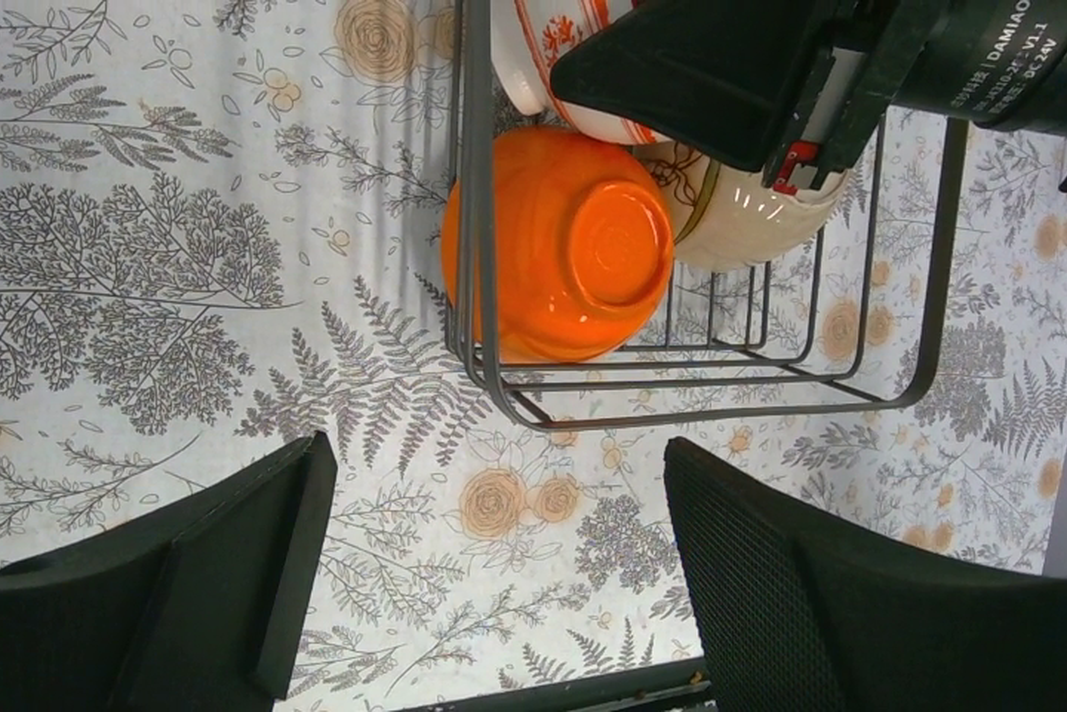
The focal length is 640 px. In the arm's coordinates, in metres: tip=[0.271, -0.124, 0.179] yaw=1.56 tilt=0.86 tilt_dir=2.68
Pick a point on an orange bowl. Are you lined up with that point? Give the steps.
Orange bowl: at (581, 214)
Where the gripper would land if it went straight down: (334, 362)
Error right in the image ≈ 0.082 m
Error up in the image ≈ 0.065 m
Image right, in the arm's axes = (cos(yaw), sin(yaw)) = (cos(1.56), sin(1.56)) = (0.011, 1.000)
Image up, in the arm's axes = (-sin(yaw), cos(yaw)) = (-1.000, 0.011)
Move = error right × image right + error up × image up = 0.082 × (0.011, 1.000) + 0.065 × (-1.000, 0.011) = (-0.064, 0.083) m
Target = tip + move = (0.271, -0.124) + (-0.064, 0.083) = (0.207, -0.041) m
Distance to move = √((-0.064)² + 0.083²) = 0.105 m
Lined up (within 0.02 m)? 0.105 ≥ 0.02, so no
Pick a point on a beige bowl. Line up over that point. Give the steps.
Beige bowl: at (738, 223)
Where the gripper would land if it went straight down: (334, 362)
Error right in the image ≈ 0.177 m
Error up in the image ≈ 0.066 m
Image right, in the arm's axes = (cos(yaw), sin(yaw)) = (cos(1.56), sin(1.56)) = (0.011, 1.000)
Image up, in the arm's axes = (-sin(yaw), cos(yaw)) = (-1.000, 0.011)
Move = error right × image right + error up × image up = 0.177 × (0.011, 1.000) + 0.066 × (-1.000, 0.011) = (-0.064, 0.178) m
Target = tip + move = (0.271, -0.124) + (-0.064, 0.178) = (0.207, 0.054) m
Distance to move = √((-0.064)² + 0.178²) = 0.189 m
Lined up already (within 0.02 m)? 0.189 ≥ 0.02, so no
